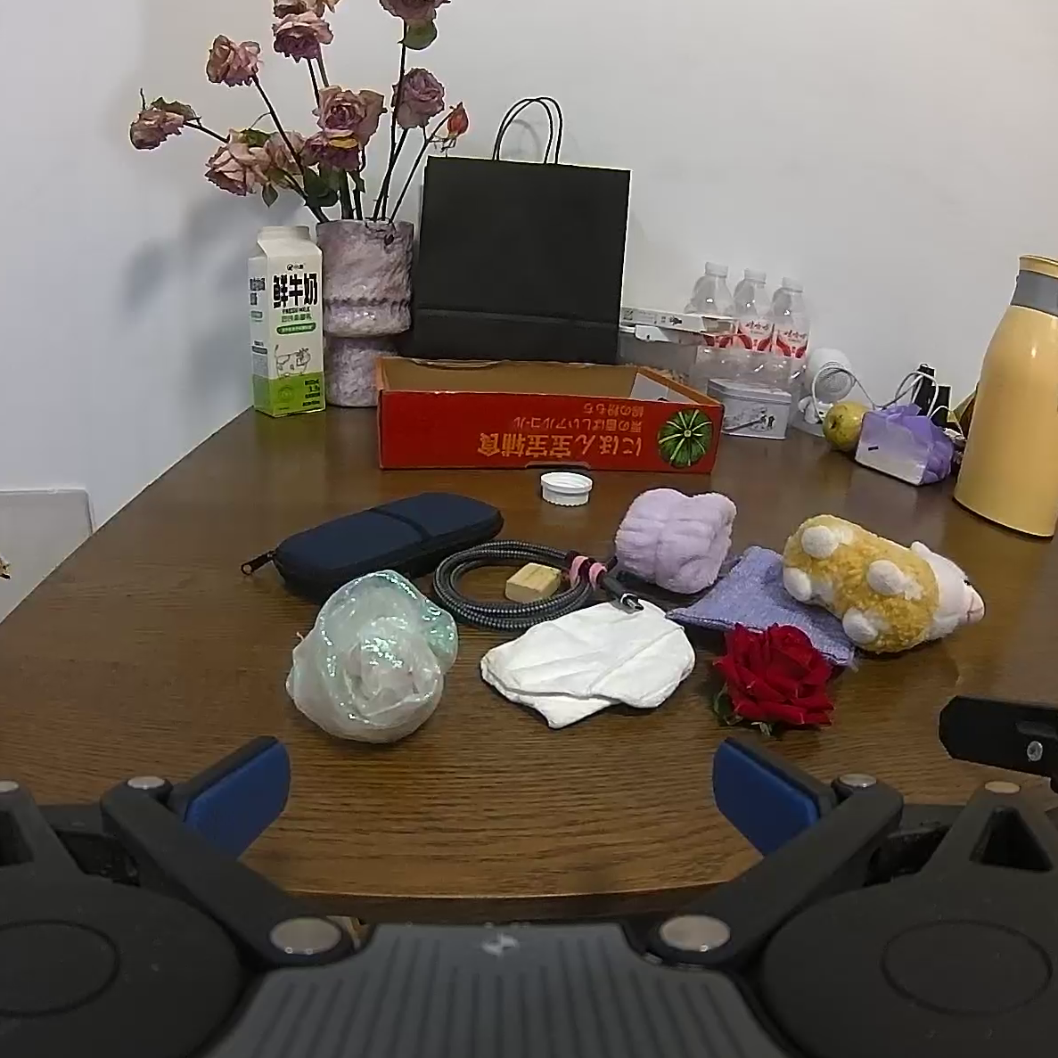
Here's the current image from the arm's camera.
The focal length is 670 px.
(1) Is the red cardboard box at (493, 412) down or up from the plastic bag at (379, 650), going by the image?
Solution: up
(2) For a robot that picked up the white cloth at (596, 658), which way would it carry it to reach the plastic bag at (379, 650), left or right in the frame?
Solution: left
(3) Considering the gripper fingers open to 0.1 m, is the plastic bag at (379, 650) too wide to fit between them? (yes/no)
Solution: no
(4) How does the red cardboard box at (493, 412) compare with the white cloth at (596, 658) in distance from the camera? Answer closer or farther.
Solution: farther
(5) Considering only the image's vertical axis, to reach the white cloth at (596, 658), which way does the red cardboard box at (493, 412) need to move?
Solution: down
